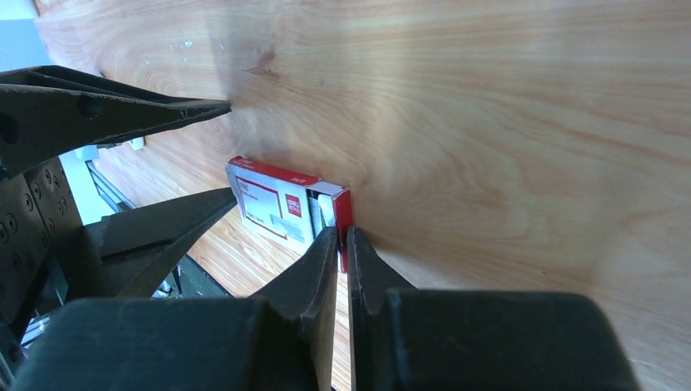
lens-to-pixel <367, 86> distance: 4.6 inches.
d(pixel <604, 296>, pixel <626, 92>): 2.0 inches.
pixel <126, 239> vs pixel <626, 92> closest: Pixel <626, 92>.
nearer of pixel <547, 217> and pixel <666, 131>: Pixel <666, 131>.
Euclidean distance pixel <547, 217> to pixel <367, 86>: 2.6 inches.
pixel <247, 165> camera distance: 7.2 inches.
